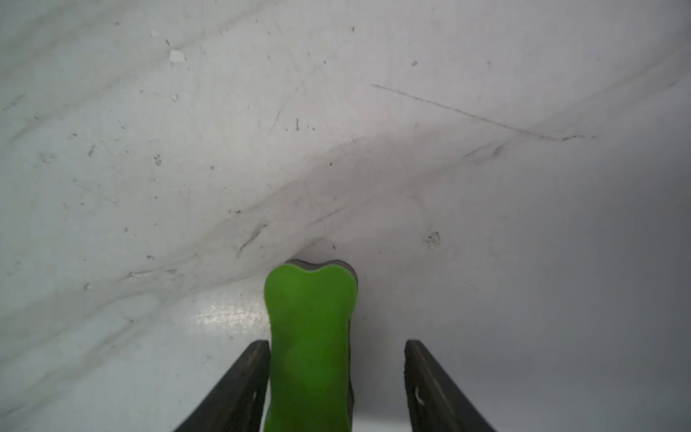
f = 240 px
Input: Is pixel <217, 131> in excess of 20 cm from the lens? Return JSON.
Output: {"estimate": false}
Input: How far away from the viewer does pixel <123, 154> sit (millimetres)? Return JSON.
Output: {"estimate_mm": 117}
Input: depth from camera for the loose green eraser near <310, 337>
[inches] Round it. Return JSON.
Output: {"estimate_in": 3}
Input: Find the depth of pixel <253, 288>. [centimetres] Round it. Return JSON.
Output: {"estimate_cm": 11}
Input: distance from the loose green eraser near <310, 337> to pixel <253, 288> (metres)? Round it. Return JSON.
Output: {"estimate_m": 0.04}
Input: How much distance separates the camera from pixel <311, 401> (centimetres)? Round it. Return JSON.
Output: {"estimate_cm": 9}
